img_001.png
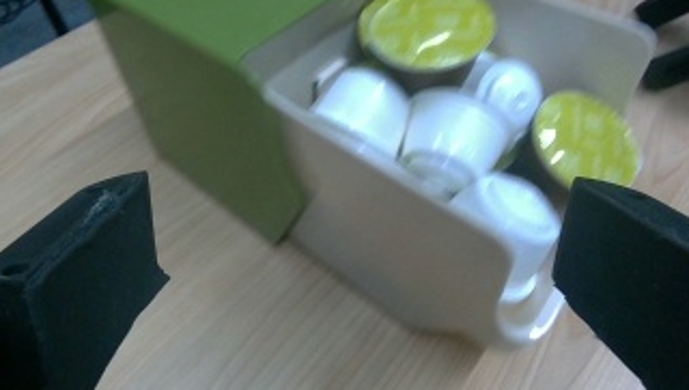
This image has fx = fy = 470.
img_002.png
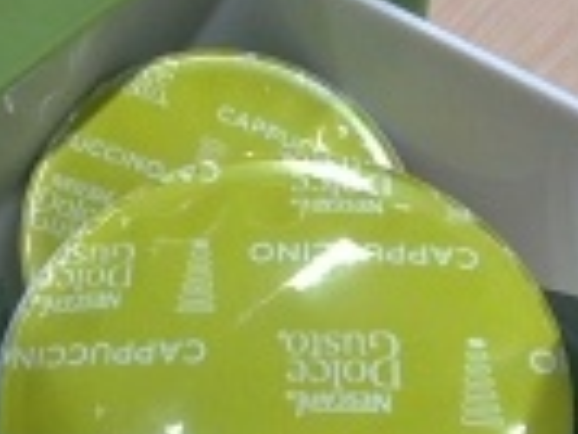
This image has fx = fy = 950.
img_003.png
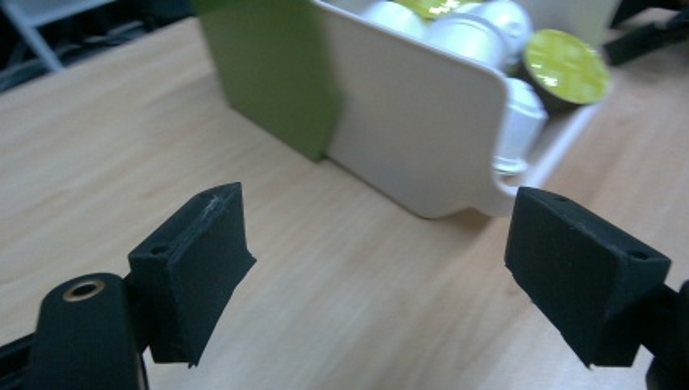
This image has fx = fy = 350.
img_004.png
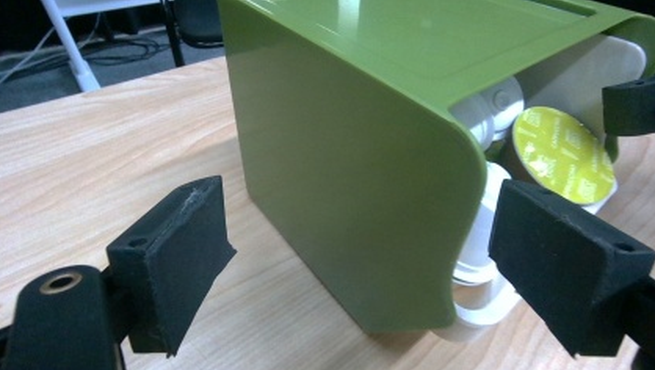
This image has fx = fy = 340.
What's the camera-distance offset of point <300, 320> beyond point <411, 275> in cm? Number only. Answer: 5.8
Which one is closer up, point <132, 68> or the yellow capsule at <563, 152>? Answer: yellow capsule at <563, 152>
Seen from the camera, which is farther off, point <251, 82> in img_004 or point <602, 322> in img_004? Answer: point <251, 82> in img_004
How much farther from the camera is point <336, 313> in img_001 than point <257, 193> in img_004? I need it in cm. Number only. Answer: 3.7
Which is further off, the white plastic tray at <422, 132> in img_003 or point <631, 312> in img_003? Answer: white plastic tray at <422, 132> in img_003
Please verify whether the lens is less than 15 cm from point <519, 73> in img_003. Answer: No
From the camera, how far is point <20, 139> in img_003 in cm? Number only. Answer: 30.5
